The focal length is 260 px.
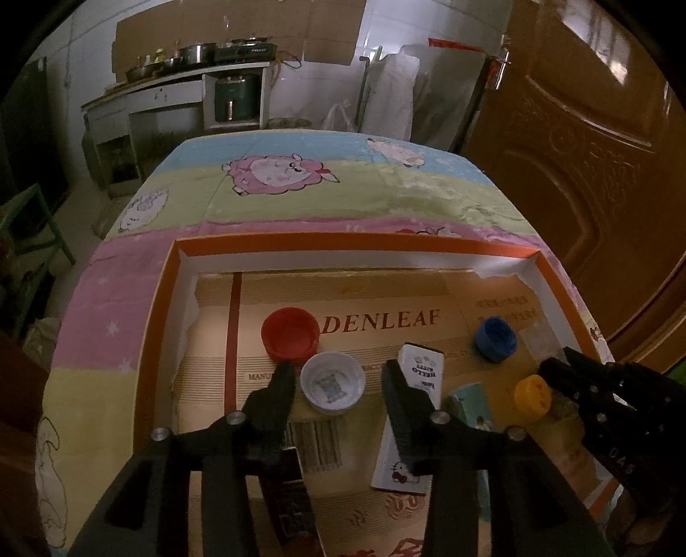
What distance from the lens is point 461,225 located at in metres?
0.251

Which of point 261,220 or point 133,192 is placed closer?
point 261,220

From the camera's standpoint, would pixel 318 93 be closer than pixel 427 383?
No

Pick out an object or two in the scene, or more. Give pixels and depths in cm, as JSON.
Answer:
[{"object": "orange tray", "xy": [160, 326], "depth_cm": 11.1}, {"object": "white cap", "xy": [332, 381], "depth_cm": 12.1}]

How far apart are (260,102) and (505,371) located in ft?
5.183

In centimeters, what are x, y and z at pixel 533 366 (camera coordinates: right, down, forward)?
(14.3, 4.9, 15.1)

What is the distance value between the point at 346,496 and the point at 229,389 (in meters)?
0.077

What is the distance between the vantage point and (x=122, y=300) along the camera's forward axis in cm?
13.7

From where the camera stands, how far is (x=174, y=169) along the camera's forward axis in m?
0.257

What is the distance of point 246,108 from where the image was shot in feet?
3.621

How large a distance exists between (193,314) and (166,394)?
5.3 cm

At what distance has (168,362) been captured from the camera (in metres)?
0.113

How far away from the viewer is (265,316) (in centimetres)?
14.8

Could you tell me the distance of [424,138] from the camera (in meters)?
1.206

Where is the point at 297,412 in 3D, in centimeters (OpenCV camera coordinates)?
(-2.0, 5.4, 11.6)

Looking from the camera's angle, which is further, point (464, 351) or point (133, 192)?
point (133, 192)

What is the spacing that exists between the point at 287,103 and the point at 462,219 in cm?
173.2

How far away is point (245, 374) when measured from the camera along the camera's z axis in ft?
0.408
